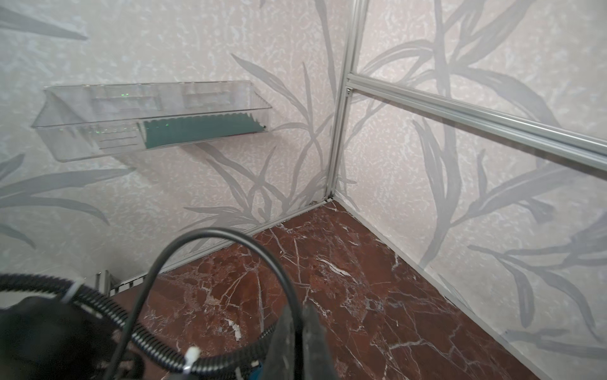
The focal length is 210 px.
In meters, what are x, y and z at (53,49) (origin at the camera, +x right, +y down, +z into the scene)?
(-0.379, -0.209, 0.335)

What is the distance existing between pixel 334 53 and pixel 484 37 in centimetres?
33.1

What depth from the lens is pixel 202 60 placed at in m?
0.445

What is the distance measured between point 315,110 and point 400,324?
0.572 m

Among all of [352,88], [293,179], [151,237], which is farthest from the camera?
[293,179]

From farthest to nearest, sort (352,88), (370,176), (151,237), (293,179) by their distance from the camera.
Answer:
(293,179)
(370,176)
(352,88)
(151,237)

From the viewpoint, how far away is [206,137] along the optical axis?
1.345 ft

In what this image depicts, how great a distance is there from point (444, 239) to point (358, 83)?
453mm

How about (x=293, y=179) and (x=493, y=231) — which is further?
(x=293, y=179)

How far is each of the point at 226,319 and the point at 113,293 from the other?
0.984 feet

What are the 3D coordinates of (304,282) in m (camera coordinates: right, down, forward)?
(0.024, 0.219, 0.551)

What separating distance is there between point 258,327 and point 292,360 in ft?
1.540

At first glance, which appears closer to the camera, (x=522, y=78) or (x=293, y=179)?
(x=522, y=78)

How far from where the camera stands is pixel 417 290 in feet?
1.787

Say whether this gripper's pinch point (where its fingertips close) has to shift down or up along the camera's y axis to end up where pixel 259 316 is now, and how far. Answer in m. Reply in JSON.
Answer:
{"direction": "down", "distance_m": 0.214}

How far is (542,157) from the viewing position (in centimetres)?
36.5

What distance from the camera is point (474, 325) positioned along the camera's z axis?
0.486 metres

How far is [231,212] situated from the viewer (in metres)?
0.680

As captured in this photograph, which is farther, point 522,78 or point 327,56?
point 327,56

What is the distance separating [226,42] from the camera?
452 mm

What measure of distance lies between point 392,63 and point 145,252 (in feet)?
2.620

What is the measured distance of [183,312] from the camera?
1.580 ft

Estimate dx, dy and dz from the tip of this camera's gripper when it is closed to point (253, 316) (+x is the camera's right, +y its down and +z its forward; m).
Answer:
(-0.094, 0.213, 0.387)

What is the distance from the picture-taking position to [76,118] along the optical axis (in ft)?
1.266

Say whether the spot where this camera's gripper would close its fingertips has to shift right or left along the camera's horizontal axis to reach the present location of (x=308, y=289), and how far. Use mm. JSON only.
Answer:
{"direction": "right", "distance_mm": 34}

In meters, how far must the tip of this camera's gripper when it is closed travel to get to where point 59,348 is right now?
0.139

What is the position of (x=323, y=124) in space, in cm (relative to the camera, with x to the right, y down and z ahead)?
(9.1, -20.6, 70.4)
